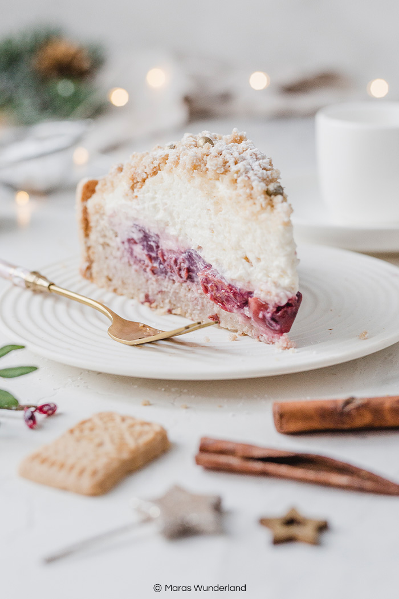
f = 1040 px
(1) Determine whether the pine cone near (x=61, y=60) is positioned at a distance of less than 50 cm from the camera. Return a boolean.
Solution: False
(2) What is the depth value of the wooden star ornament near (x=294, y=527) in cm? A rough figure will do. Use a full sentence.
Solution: The estimated depth of the wooden star ornament near (x=294, y=527) from the camera is 37 cm.
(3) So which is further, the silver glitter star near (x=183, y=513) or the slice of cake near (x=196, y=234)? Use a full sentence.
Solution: Comparing the silver glitter star near (x=183, y=513) with the slice of cake near (x=196, y=234), the object at greater depth is the slice of cake.
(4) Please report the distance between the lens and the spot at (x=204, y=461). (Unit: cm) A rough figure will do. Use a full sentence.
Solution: The image puts the spot at (x=204, y=461) at a depth of 40 cm.
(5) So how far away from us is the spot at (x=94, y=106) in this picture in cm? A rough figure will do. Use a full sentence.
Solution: The distance from the camera to the spot at (x=94, y=106) is 98 cm.
